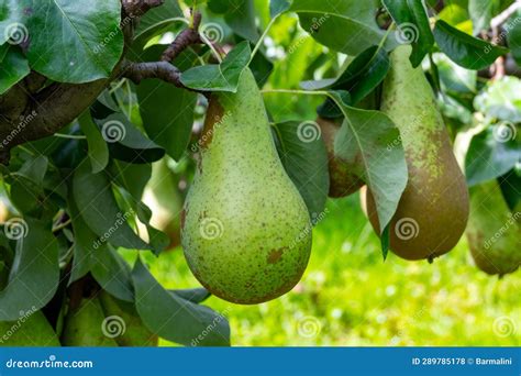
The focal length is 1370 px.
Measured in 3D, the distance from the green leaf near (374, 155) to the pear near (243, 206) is 9 cm.
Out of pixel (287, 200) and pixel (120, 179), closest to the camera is pixel (287, 200).
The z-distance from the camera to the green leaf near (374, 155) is 73 cm.
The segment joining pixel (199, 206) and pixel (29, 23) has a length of 13 cm.
